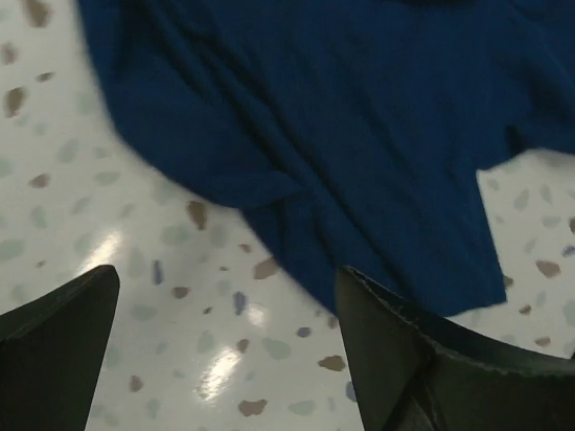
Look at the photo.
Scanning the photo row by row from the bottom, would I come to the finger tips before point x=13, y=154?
yes

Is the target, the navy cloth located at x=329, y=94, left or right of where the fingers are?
right

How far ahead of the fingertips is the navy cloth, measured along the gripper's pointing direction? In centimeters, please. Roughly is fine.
16

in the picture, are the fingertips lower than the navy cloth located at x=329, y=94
yes

